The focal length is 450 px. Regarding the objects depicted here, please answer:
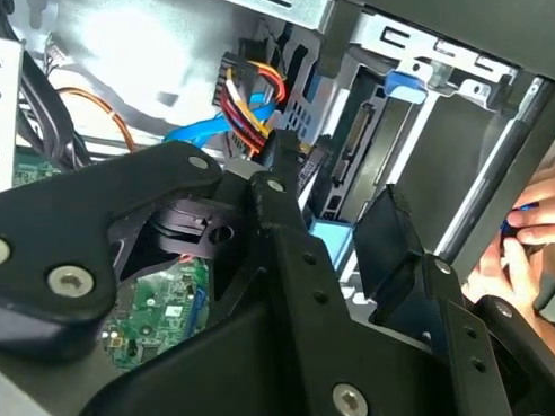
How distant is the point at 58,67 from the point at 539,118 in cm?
27.0

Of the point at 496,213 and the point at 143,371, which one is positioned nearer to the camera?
the point at 143,371

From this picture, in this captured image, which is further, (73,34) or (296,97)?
(73,34)

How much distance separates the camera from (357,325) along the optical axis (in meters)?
0.09

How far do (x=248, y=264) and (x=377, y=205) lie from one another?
62 mm

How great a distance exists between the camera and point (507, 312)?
0.369 feet

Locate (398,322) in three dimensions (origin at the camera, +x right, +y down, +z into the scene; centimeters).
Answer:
(3.0, 2.9, 11.0)

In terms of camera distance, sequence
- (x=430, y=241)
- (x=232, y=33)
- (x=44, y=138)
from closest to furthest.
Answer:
(x=44, y=138) < (x=430, y=241) < (x=232, y=33)

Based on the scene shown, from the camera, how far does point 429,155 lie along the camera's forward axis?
0.27 metres

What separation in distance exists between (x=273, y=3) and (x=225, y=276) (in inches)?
3.39

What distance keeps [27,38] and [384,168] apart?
0.595 ft

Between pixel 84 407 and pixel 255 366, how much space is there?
0.080 feet

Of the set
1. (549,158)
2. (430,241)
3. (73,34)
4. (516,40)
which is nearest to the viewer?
(516,40)

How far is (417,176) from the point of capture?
270 millimetres

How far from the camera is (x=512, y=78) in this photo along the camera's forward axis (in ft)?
0.61

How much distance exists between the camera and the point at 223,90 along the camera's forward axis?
180 mm

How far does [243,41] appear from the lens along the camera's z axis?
0.922 ft

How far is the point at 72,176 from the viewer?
0.280ft

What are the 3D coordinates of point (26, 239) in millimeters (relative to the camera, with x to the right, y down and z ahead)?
(-37, 5, 69)

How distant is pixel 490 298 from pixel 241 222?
6.9 cm

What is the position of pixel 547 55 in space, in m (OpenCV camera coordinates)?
(0.111, -0.063, 0.177)

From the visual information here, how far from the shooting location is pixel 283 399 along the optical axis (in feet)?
0.22

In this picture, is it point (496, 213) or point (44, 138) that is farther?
point (496, 213)
